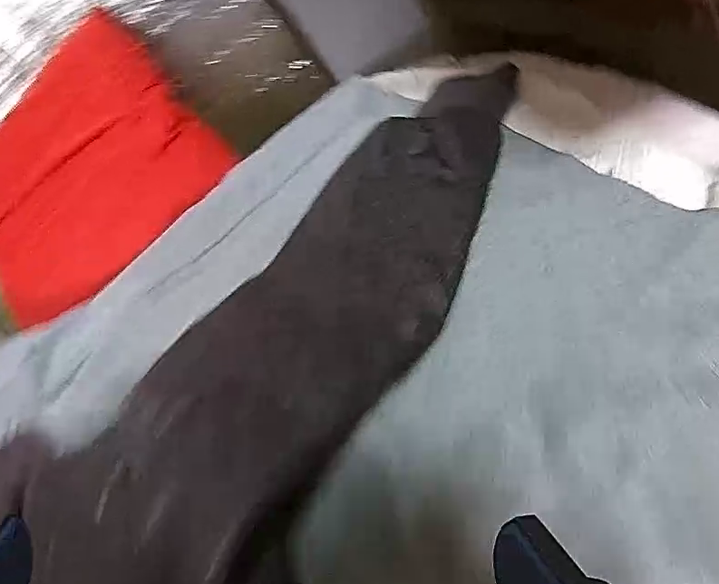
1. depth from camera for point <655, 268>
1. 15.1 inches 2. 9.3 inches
2
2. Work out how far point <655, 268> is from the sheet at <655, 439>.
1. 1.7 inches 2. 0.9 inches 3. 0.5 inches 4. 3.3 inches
4
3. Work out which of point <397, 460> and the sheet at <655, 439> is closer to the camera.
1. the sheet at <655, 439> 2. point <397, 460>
1
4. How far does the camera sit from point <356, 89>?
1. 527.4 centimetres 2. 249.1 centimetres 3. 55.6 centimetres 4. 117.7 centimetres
3
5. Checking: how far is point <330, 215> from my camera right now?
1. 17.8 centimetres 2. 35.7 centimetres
2
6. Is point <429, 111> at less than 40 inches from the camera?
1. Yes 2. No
1
